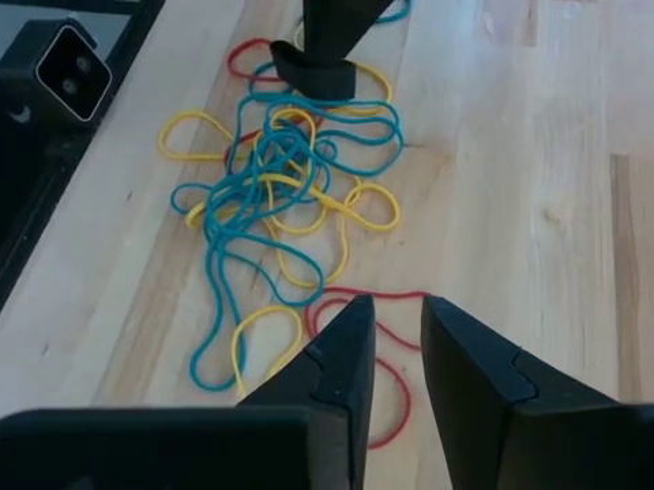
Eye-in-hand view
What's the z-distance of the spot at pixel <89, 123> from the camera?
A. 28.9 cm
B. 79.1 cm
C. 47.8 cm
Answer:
A
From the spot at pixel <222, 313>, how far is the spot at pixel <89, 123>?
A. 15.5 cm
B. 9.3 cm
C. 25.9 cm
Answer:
A
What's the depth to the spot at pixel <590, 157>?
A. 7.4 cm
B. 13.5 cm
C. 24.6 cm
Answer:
C
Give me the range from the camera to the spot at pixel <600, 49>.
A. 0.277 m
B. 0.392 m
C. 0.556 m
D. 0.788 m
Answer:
A
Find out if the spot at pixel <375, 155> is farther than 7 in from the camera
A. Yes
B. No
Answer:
A
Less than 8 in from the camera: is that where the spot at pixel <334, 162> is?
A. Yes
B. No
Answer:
B
